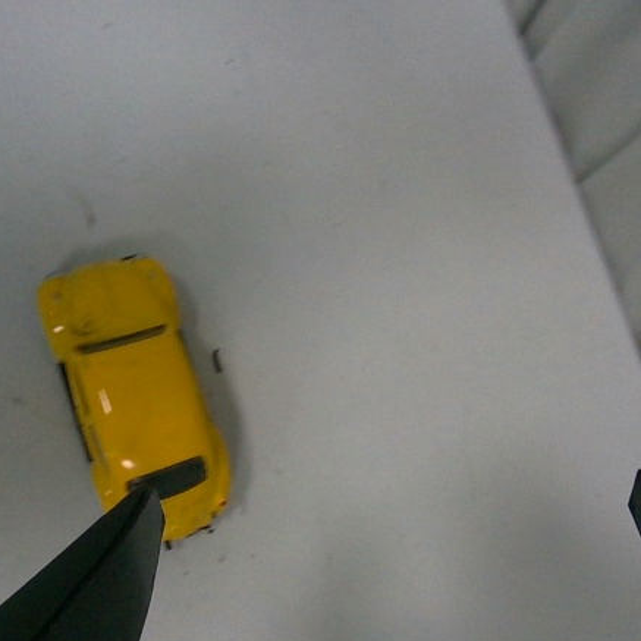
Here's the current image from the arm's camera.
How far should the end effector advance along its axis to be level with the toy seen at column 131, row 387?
Approximately 3.4 inches
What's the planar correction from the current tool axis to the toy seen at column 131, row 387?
Left by 2.8 inches / down by 1.4 inches
